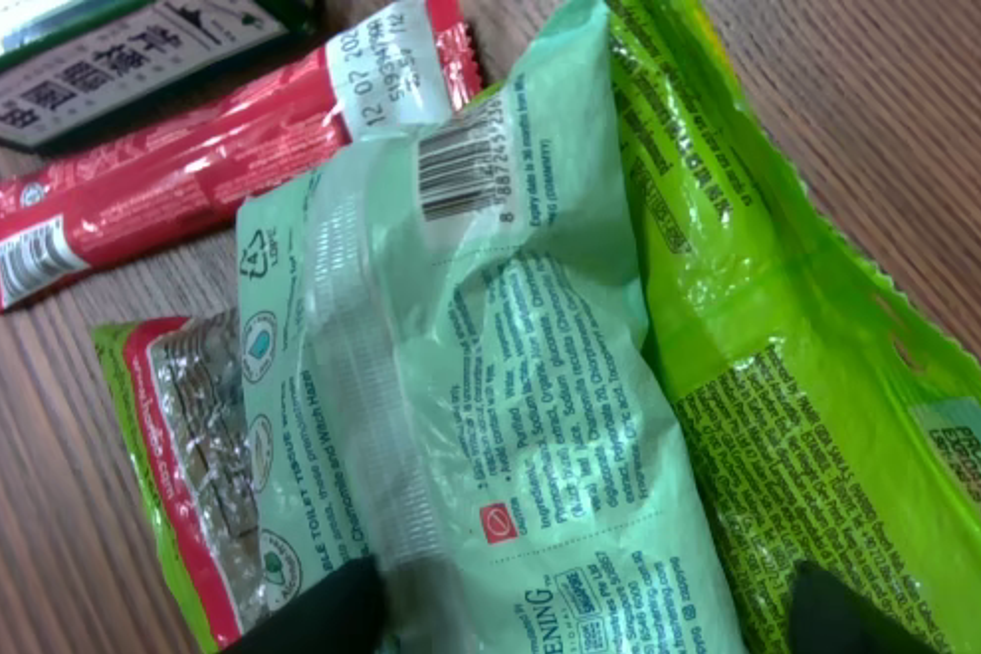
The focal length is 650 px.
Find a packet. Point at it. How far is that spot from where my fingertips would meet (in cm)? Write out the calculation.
Where the fingertips would meet: at (583, 590), depth ≈ 9.5 cm
Packet: at (478, 458), depth ≈ 9.1 cm
Forward = object depth - fingertip depth = 9.1 - 9.5 = -0.4 cm
Right of the fingertips ≈ -1.5 cm
Down from the fingertips ≈ -2.0 cm
Total distance = √(forward² + right² + down²) = √((-0.4)² + (-1.5)² + (-2.0)²) = 2.5 cm
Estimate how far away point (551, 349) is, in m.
0.090
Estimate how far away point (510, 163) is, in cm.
9.3
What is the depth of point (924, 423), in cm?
10.1
